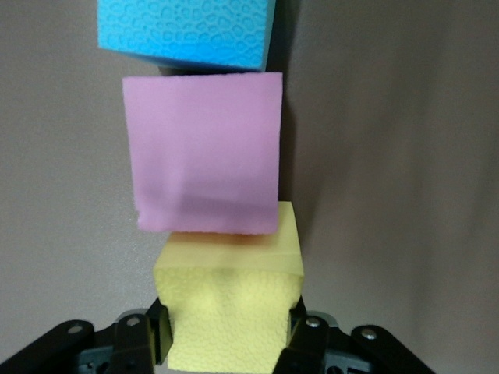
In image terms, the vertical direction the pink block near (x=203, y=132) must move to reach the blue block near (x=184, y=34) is up.
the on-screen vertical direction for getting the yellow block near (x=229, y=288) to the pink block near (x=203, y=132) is up
